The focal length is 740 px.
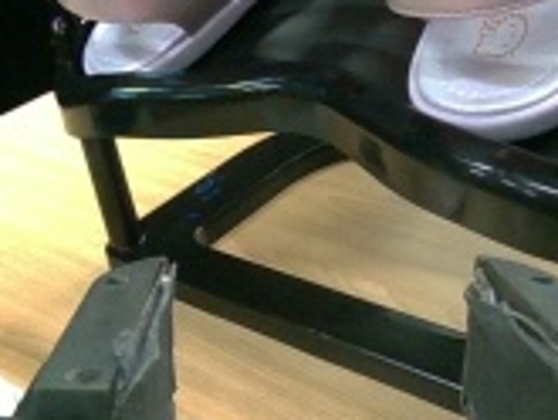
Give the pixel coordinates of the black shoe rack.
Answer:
(492, 174)

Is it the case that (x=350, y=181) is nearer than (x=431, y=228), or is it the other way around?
(x=431, y=228)

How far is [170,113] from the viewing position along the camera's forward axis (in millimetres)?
269

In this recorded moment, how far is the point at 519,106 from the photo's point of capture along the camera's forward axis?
0.655 ft

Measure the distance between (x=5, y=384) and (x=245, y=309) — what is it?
0.107m

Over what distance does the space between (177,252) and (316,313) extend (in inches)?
3.39

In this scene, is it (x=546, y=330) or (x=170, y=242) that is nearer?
(x=546, y=330)

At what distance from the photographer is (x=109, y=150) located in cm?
33.9

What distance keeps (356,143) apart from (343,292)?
0.098 metres

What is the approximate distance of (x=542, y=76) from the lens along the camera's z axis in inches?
7.94

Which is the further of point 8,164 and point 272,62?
point 8,164

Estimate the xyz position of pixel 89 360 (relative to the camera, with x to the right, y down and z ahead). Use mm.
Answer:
(-20, 16, 77)

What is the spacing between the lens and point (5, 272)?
38.6 centimetres

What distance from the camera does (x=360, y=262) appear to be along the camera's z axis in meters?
0.346

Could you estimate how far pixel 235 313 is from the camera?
0.319 m

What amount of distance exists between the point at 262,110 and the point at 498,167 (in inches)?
3.68

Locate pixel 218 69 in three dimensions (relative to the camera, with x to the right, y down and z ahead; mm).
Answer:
(-22, -51, 273)

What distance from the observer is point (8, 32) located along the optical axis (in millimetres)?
1287
